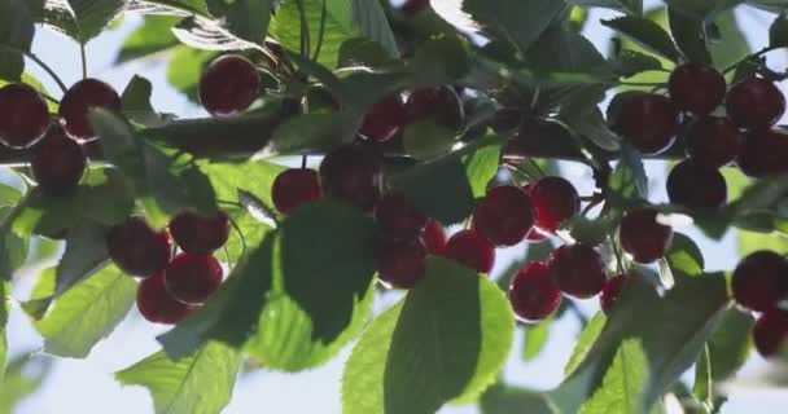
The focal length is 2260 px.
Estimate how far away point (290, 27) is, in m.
0.731
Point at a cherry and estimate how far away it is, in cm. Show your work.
Pixel: (353, 175)
Opposite edges: (329, 153), (379, 198)
Size in pixels = sqrt((379 - 329)**2 + (198 - 153)**2) = 67 px
Physical size ~ 2.0 cm
Depth = focal length * physical size / size in pixels = 2260 * 2.0 / 67 = 67.5 cm
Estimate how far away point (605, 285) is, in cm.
73.1
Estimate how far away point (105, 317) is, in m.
0.799
